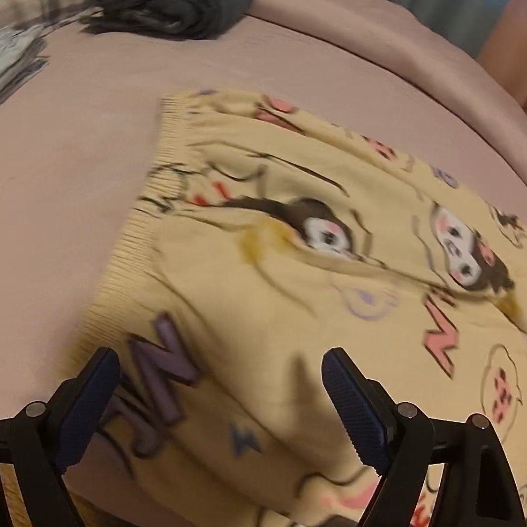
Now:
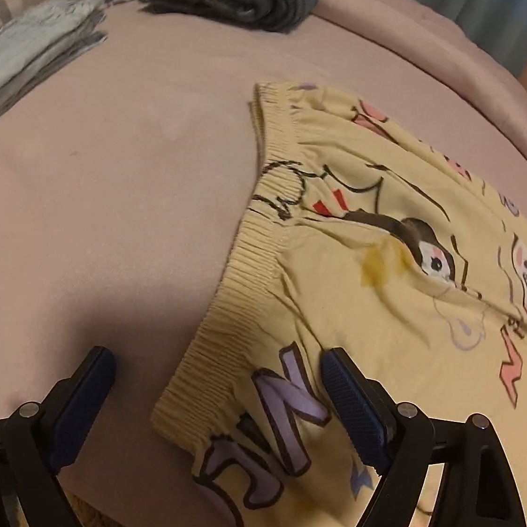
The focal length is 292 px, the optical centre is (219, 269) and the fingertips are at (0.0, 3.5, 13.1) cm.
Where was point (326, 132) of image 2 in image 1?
[216, 131]
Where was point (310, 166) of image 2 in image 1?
[194, 164]
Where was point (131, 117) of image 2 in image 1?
[56, 140]
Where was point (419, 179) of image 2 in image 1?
[312, 162]
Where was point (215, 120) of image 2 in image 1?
[122, 135]
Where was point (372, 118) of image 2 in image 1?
[277, 111]
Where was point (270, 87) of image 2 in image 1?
[170, 98]
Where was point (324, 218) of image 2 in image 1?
[201, 208]
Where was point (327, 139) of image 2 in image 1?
[213, 138]
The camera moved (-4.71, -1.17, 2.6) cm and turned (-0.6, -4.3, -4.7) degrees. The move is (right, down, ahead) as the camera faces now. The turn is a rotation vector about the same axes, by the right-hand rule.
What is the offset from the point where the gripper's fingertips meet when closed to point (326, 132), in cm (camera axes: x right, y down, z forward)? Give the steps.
In image 1: (216, 131)
Lens distortion: too large to triangulate
Depth ≈ 16.3 cm
Right of the camera ≈ 6.9 cm
Down from the camera ≈ -8.8 cm
Offset = (right, down, depth) - fingertips = (6.9, -8.8, 16.3) - (0.0, 3.5, 13.1) = (6.9, -12.3, 3.2) cm
Would closing now pinch that exact spot? no
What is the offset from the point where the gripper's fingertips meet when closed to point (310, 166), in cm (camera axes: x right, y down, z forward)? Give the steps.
In image 1: (194, 164)
Lens distortion: too large to triangulate
Depth ≈ 14.7 cm
Right of the camera ≈ 5.0 cm
Down from the camera ≈ -5.7 cm
Offset = (right, down, depth) - fingertips = (5.0, -5.7, 14.7) - (0.0, 3.5, 13.1) = (5.0, -9.2, 1.6) cm
Would closing now pinch that exact spot? no
